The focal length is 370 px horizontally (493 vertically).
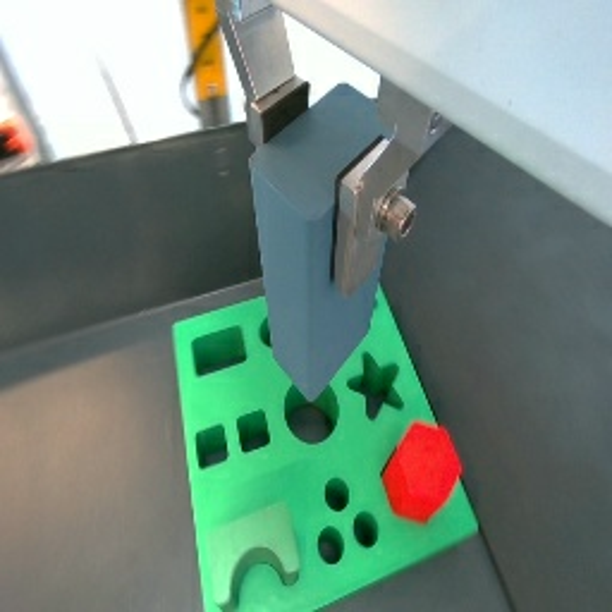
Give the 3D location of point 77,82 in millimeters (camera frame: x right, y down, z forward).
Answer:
(-233, -177, 389)

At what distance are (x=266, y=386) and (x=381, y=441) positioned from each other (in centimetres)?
11.5

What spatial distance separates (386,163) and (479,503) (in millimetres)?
338

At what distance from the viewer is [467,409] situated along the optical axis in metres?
0.383

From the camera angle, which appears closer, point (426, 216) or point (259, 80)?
point (259, 80)

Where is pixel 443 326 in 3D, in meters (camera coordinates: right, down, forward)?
(0.161, 0.017, 0.416)

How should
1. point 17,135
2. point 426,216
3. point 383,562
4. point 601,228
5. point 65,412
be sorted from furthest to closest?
point 426,216
point 65,412
point 17,135
point 601,228
point 383,562

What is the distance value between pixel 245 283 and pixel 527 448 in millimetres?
336

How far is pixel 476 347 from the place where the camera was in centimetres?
38.6

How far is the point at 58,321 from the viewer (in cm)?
42.4

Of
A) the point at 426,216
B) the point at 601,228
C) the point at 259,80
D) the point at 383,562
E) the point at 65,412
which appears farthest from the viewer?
the point at 426,216

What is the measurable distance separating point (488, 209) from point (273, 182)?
1.151 feet

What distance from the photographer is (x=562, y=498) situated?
315 mm

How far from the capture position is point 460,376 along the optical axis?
0.394 metres

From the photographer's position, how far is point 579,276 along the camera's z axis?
332 mm

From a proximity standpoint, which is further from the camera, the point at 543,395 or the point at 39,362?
the point at 39,362

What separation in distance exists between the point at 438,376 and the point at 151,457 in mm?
311

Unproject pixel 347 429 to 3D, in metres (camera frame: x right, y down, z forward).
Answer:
(0.046, 0.087, 0.350)

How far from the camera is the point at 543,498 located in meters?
0.325

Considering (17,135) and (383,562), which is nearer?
(383,562)

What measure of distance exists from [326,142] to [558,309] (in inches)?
12.28

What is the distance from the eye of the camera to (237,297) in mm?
470

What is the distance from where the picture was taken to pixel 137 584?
1.082ft
